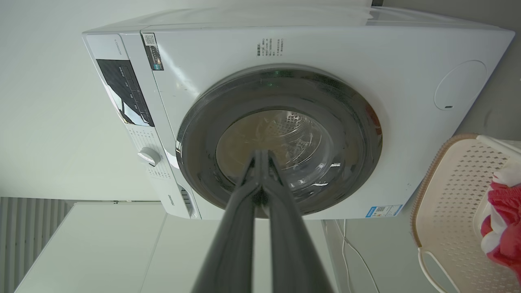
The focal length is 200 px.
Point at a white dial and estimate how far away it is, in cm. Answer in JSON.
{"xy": [149, 156], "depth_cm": 52.1}
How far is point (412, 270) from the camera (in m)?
0.669
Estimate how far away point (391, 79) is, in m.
0.395
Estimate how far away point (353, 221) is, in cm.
114.2
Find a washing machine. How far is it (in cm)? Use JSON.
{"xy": [339, 86], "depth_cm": 36.0}
